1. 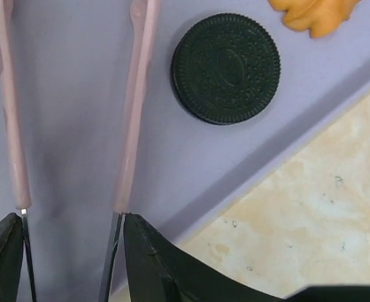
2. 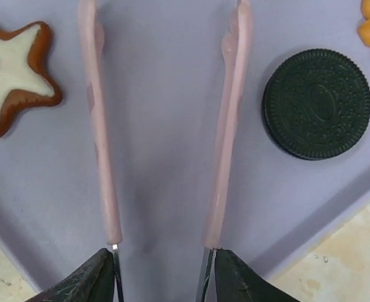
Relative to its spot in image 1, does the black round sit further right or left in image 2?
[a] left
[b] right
[b] right
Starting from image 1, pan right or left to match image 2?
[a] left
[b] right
[a] left
